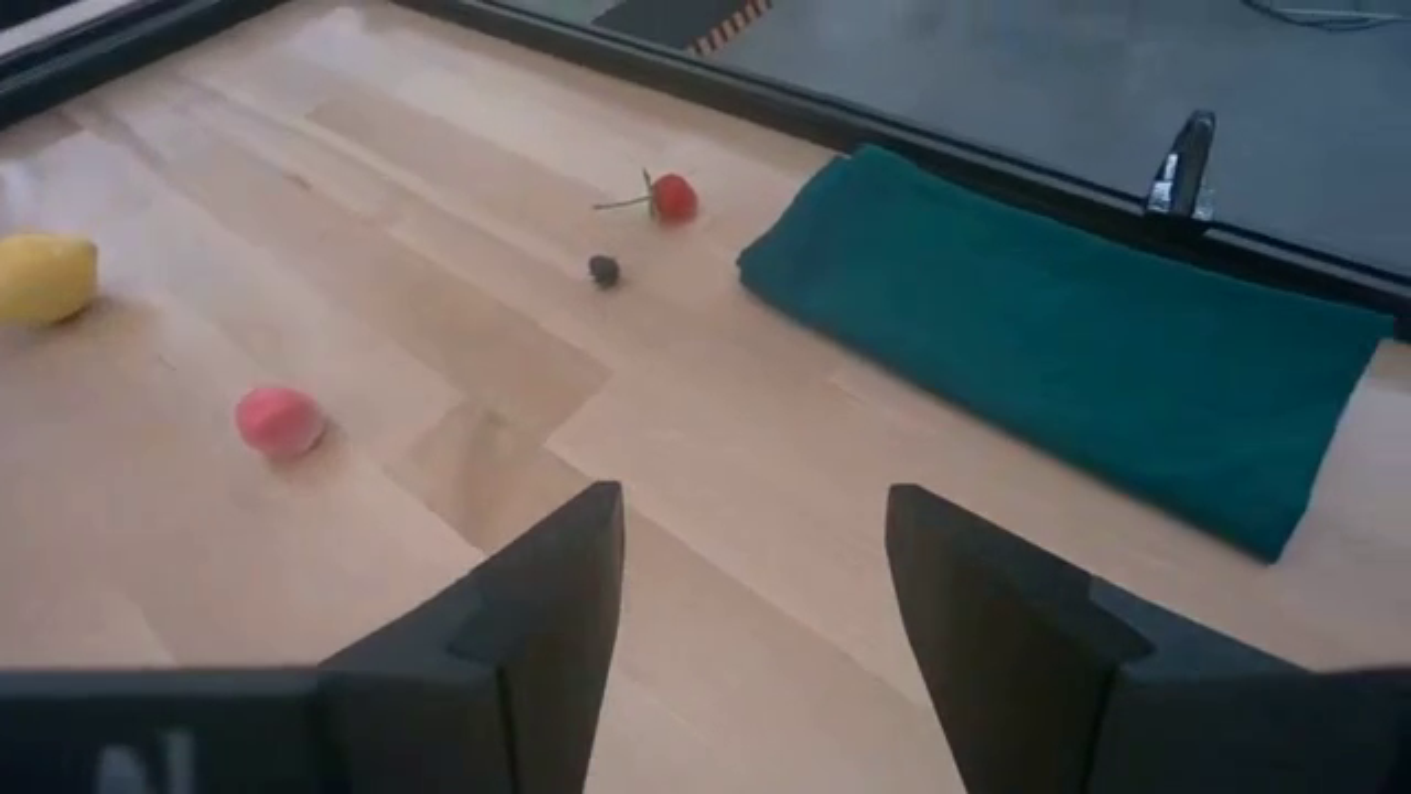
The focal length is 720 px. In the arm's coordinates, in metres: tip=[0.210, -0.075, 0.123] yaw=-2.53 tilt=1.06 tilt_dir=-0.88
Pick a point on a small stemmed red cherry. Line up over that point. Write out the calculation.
Small stemmed red cherry: pixel (673, 199)
Going straight down, the gripper lands at: (800, 747)
Offset right in the image ≈ -0.045 m
Offset up in the image ≈ 0.263 m
Image right, in the arm's axes = (cos(yaw), sin(yaw)) = (cos(-2.53), sin(-2.53)) = (-0.819, -0.574)
Image up, in the arm's axes = (-sin(yaw), cos(yaw)) = (0.574, -0.819)
Move = offset right × image right + offset up × image up = -0.045 × (-0.819, -0.574) + 0.263 × (0.574, -0.819) = (0.188, -0.190) m
Goal = tip + move = (0.210, -0.075) + (0.188, -0.190) = (0.398, -0.265) m
Distance to move = √(0.188² + (-0.190)²) = 0.267 m
Lined up to begin with (within 0.02 m)? 0.267 ≥ 0.02, so no
